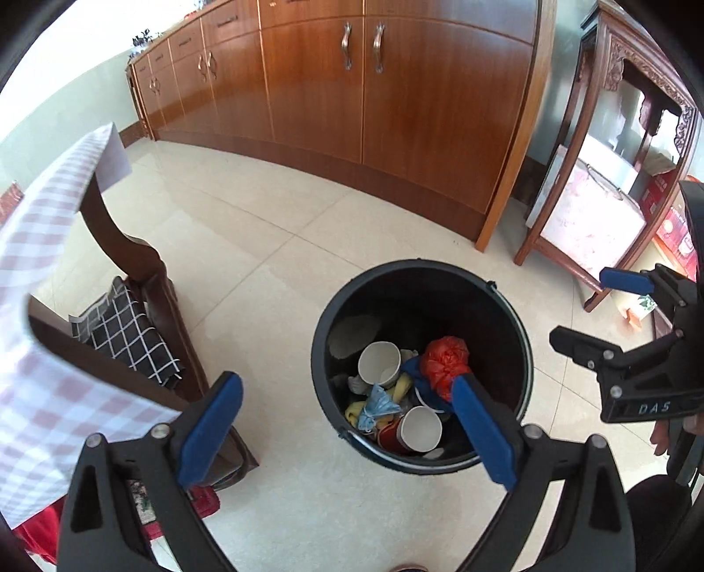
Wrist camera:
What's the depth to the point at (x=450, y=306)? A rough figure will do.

35 cm.

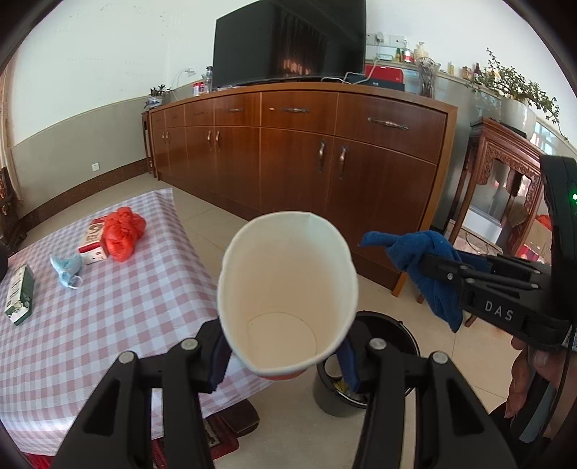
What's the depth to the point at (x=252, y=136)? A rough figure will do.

97 cm.

